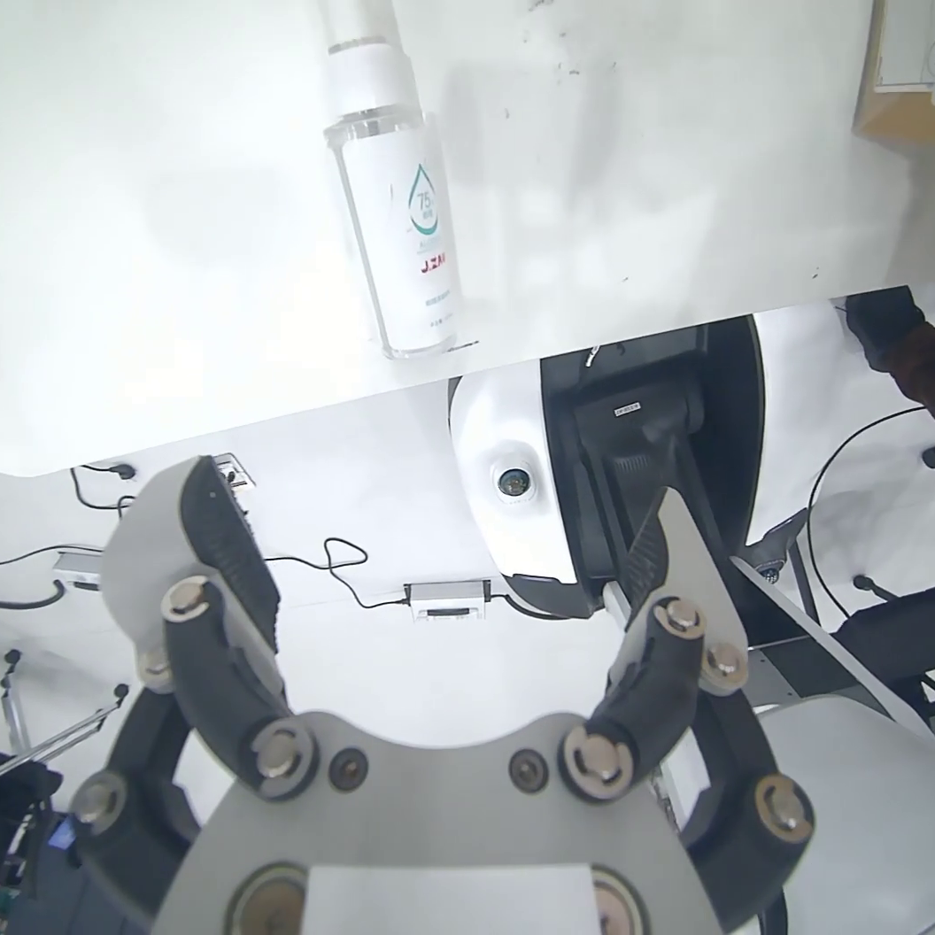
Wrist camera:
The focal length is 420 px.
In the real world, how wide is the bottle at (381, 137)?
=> about 3.5 cm
